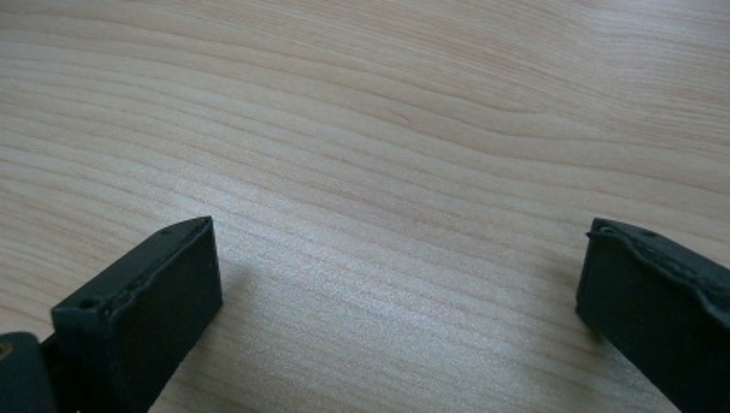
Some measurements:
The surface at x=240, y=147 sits 11.7 cm from the camera.
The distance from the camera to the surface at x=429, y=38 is 13.8 cm.
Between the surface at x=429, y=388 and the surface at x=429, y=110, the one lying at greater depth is the surface at x=429, y=110.
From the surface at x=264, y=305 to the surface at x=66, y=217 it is 6.5 cm.
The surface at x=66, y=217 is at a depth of 10.7 cm.
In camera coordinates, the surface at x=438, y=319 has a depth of 9.3 cm.
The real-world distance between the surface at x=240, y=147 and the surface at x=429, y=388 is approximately 8.7 cm.
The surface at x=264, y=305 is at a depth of 9.5 cm.
